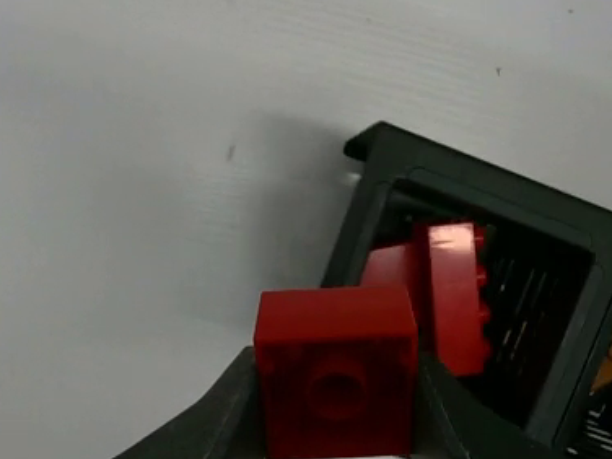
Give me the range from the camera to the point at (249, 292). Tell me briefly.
Close to 342 millimeters.
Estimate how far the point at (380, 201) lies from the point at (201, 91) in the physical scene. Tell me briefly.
Best guess: 157 millimeters.
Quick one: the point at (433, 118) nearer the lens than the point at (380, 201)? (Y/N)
N
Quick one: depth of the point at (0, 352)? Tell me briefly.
Approximately 340 millimeters.
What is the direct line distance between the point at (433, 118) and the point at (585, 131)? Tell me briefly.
84 millimeters or so.
